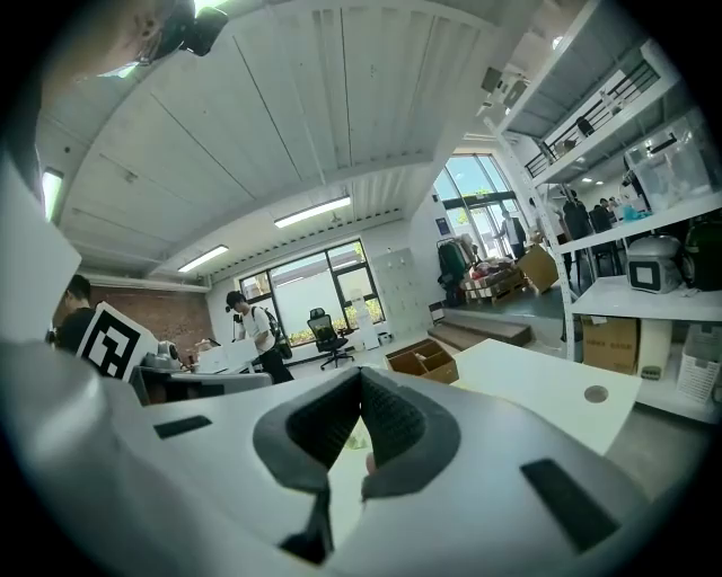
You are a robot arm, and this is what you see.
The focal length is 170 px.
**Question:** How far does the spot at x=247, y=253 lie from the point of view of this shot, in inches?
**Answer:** about 139.1in

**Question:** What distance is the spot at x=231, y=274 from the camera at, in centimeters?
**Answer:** about 385.1cm

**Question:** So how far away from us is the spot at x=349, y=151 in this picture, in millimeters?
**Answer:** about 1792mm

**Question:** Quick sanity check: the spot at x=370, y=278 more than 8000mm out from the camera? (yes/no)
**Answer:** no

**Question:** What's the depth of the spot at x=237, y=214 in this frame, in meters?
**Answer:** about 2.004m

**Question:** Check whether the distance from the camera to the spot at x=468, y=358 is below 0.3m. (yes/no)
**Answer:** no

